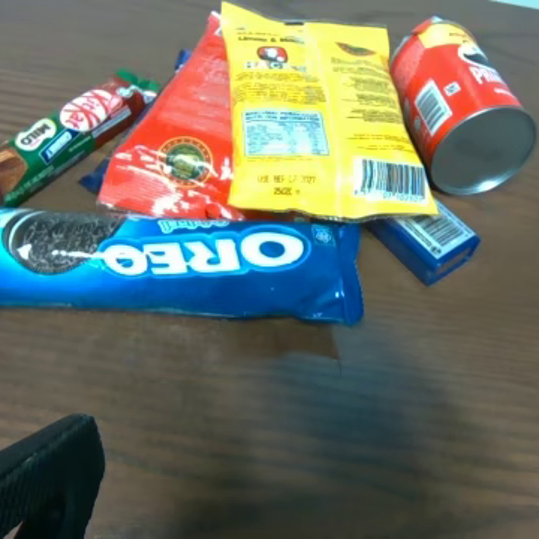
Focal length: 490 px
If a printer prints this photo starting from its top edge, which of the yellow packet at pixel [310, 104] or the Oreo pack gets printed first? the yellow packet
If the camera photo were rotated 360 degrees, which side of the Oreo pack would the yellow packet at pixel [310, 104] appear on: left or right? right
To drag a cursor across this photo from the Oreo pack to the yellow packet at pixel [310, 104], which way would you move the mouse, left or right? right
